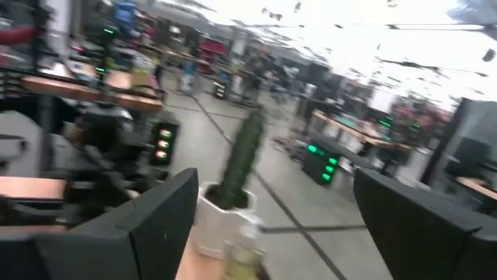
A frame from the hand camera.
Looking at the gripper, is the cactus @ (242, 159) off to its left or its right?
Left
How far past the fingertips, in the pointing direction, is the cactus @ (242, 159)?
403 mm
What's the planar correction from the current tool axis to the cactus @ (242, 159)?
22 mm left, 179 mm down
